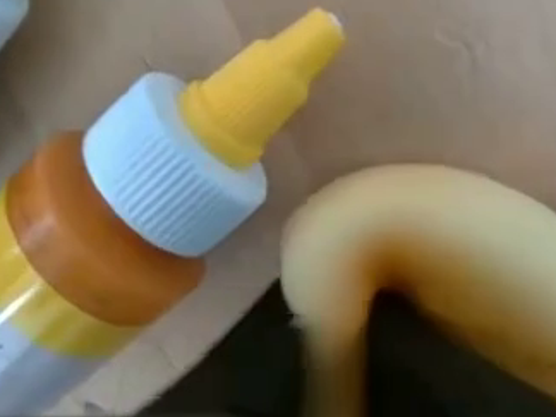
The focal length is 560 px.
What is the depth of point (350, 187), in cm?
9.1
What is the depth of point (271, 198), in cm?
10.6
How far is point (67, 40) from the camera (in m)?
0.101
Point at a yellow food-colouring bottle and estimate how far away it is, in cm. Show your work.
Pixel: (57, 280)
Endpoints: (18, 174), (159, 314)
Span in pixels = √((159 - 18)² + (314 - 174)²) = 199 px
Physical span ≈ 3.1 cm
Distance = focal length × physical span / span in pixels = 560 × 3.1 / 199 = 8.7 cm
